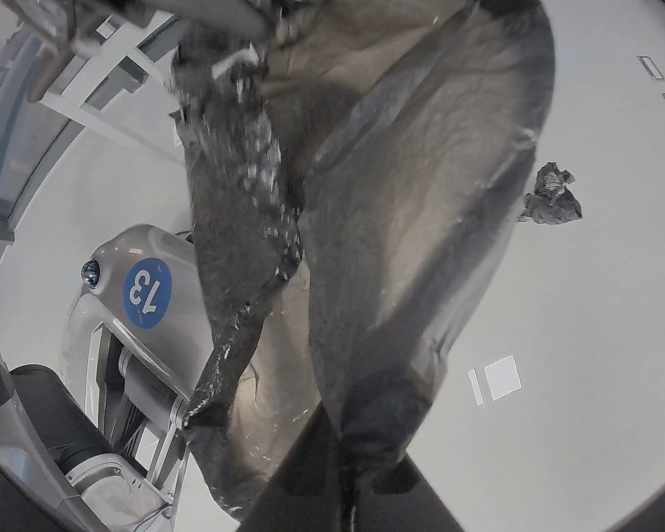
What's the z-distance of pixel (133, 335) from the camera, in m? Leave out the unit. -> 0.297
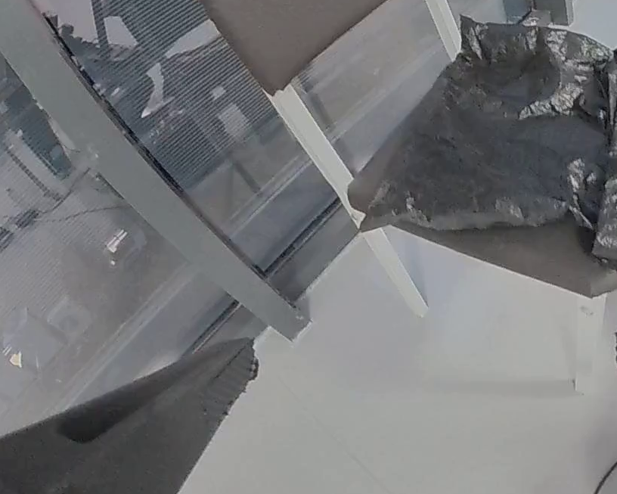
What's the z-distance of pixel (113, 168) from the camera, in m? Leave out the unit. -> 0.603
